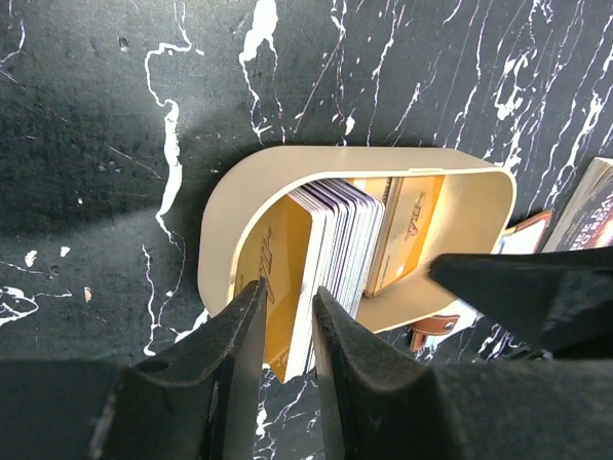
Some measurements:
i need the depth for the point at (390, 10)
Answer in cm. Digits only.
19

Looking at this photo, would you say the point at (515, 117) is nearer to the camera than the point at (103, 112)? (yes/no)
no

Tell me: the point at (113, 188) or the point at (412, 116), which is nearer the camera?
point at (113, 188)

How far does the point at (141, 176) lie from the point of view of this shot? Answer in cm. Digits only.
16

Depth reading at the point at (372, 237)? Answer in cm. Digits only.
16

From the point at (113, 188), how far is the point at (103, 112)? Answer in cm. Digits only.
3

